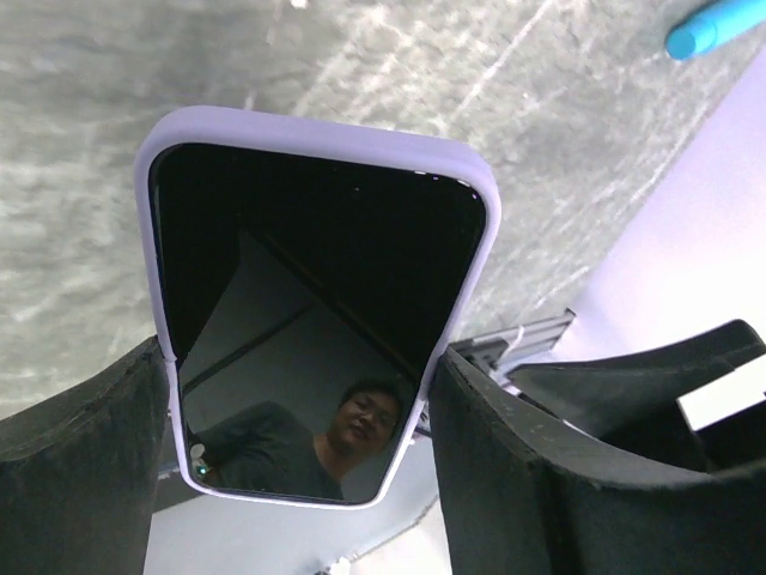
How wide does the hand have to open to take the phone located at (320, 222)?
=> 7 centimetres
depth from camera for the marker located at (697, 38)
=> 40 centimetres
Quick check: how far is the marker located at (697, 38) from the phone located at (320, 222)?
=> 45 centimetres
